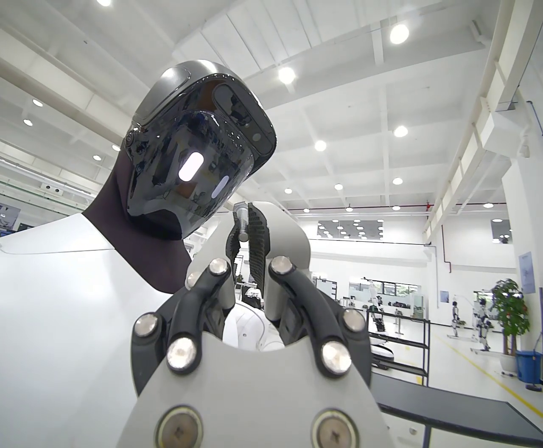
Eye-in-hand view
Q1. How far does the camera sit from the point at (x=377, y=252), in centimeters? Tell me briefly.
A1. The estimated depth of the point at (x=377, y=252) from the camera is 687.2 centimeters.

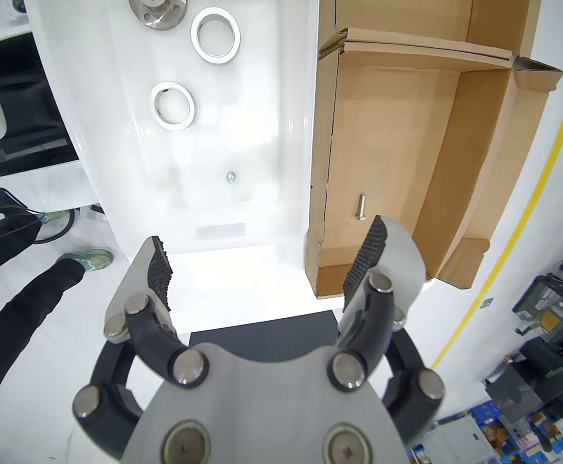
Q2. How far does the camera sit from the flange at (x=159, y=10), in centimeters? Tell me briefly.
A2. The estimated depth of the flange at (x=159, y=10) from the camera is 18.8 centimeters.

